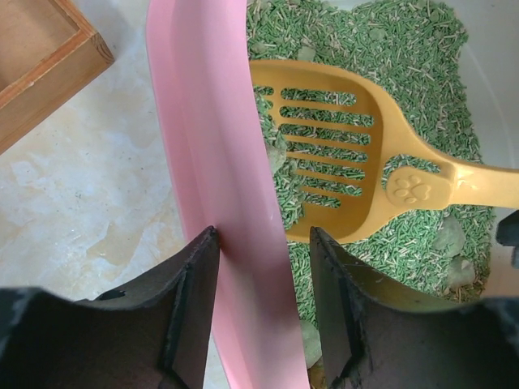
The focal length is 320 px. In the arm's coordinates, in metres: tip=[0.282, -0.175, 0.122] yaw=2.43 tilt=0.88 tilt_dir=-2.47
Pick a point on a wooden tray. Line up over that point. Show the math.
Wooden tray: pixel (40, 80)
Where the gripper would land: (265, 235)
Error right in the image: about -0.118 m
Error up in the image: about 0.085 m
Image right, in the arm's axes = (cos(yaw), sin(yaw)) = (cos(2.43), sin(2.43)) = (-0.757, 0.653)
Image up, in the arm's axes = (-sin(yaw), cos(yaw)) = (-0.653, -0.757)
Move = error right * image right + error up * image up = -0.118 * (-0.757, 0.653) + 0.085 * (-0.653, -0.757) = (0.034, -0.141) m
Goal = tip + move = (0.282, -0.175) + (0.034, -0.141) = (0.316, -0.316) m
Length of the move = sqrt(0.034^2 + (-0.141)^2) = 0.145 m
Lined up to begin with (within 0.02 m)? 0.145 >= 0.02, so no
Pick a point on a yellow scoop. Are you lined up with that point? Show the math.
Yellow scoop: pixel (462, 181)
Where the gripper would land: (265, 235)
Error right in the image: about 0.091 m
Error up in the image: about 0.024 m
Image right, in the arm's axes = (cos(yaw), sin(yaw)) = (cos(2.43), sin(2.43)) = (-0.757, 0.653)
Image up, in the arm's axes = (-sin(yaw), cos(yaw)) = (-0.653, -0.757)
Move = error right * image right + error up * image up = 0.091 * (-0.757, 0.653) + 0.024 * (-0.653, -0.757) = (-0.085, 0.041) m
Goal = tip + move = (0.282, -0.175) + (-0.085, 0.041) = (0.197, -0.134) m
Length of the move = sqrt((-0.085)^2 + 0.041^2) = 0.094 m
Lined up (within 0.02 m)? 0.094 >= 0.02, so no
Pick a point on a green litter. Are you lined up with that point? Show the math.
Green litter: pixel (402, 44)
Where the gripper would land: (265, 235)
Error right in the image: about 0.140 m
Error up in the image: about 0.144 m
Image right, in the arm's axes = (cos(yaw), sin(yaw)) = (cos(2.43), sin(2.43)) = (-0.757, 0.653)
Image up, in the arm's axes = (-sin(yaw), cos(yaw)) = (-0.653, -0.757)
Move = error right * image right + error up * image up = 0.140 * (-0.757, 0.653) + 0.144 * (-0.653, -0.757) = (-0.200, -0.018) m
Goal = tip + move = (0.282, -0.175) + (-0.200, -0.018) = (0.082, -0.193) m
Length of the move = sqrt((-0.200)^2 + (-0.018)^2) = 0.201 m
Lined up (within 0.02 m)? 0.201 >= 0.02, so no
